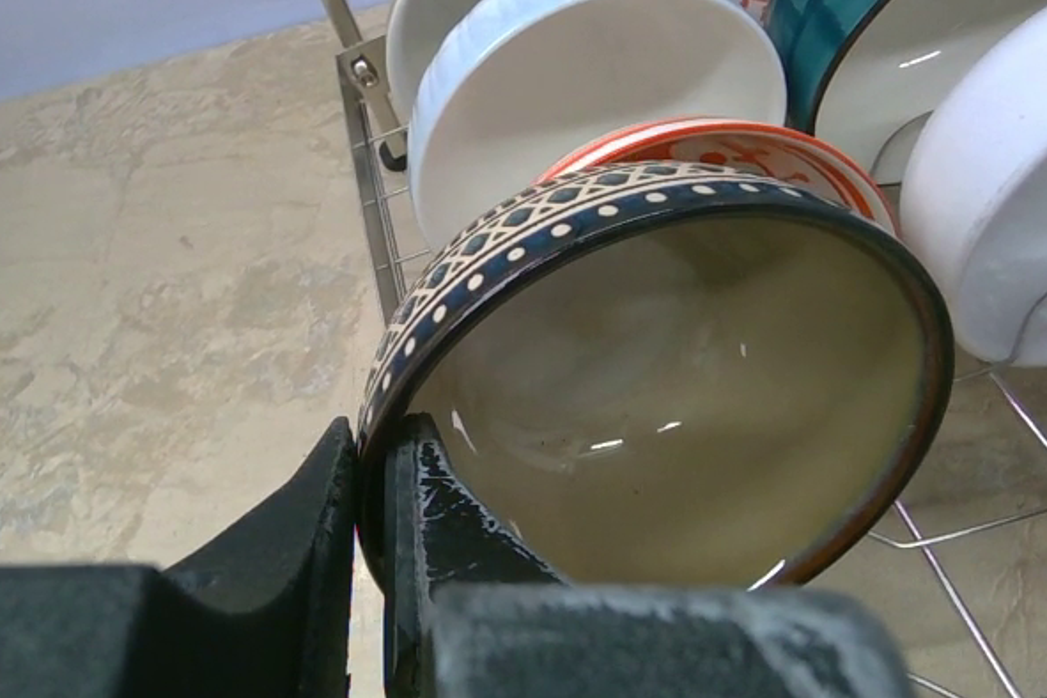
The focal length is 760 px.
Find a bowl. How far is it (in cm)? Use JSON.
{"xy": [668, 339], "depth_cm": 16.8}
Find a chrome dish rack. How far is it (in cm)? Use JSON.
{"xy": [925, 546], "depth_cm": 23.0}
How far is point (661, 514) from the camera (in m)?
0.17
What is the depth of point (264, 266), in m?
0.39
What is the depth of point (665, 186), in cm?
11.9
